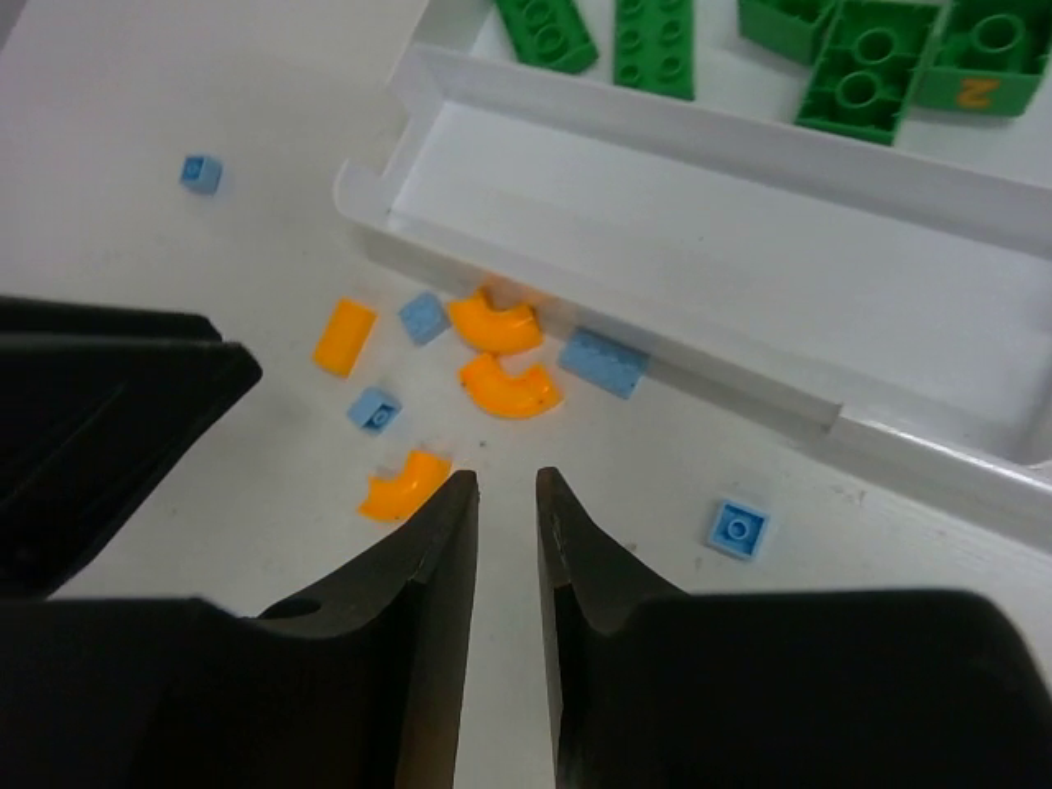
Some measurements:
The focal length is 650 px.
Find the distance between the small orange brick at (x=352, y=321) and the light blue brick at (x=612, y=365). Report lengths in inches.
5 inches
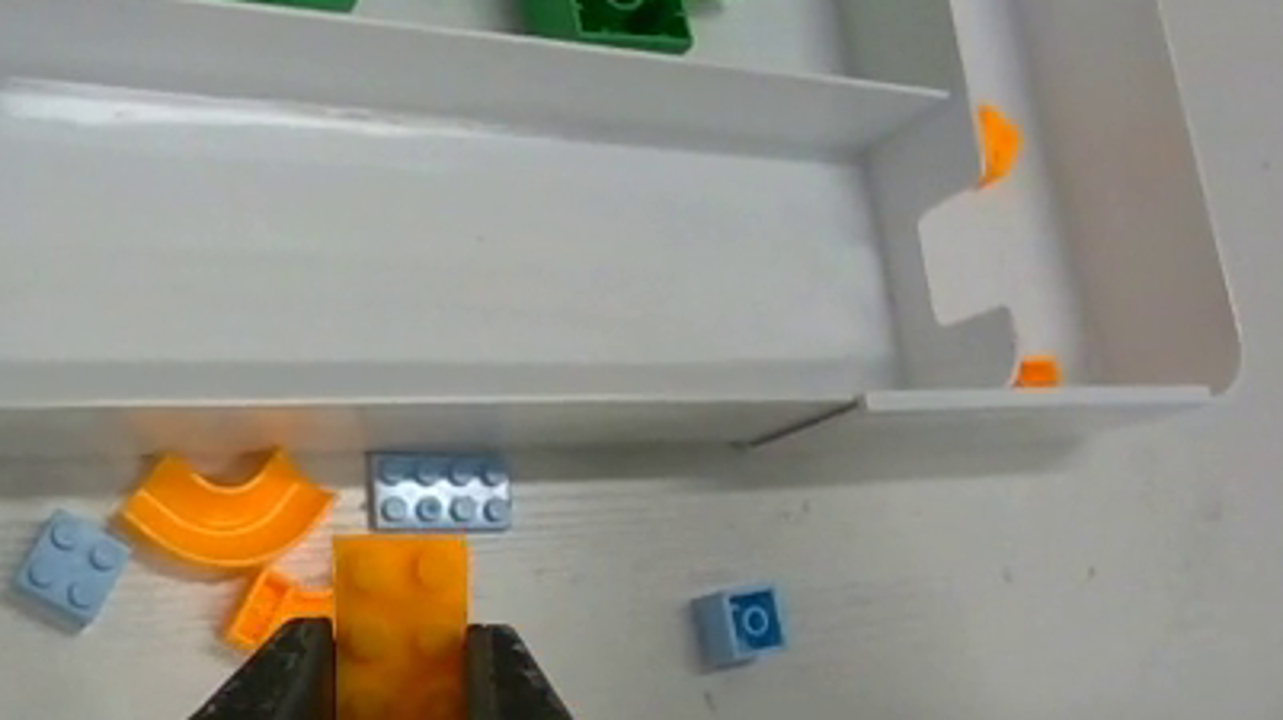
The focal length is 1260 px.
Find the distance between the small light blue brick at (x=71, y=568) and the orange brick at (x=401, y=590).
(A) 4 inches (B) 1 inch (C) 2 inches
(A) 4 inches
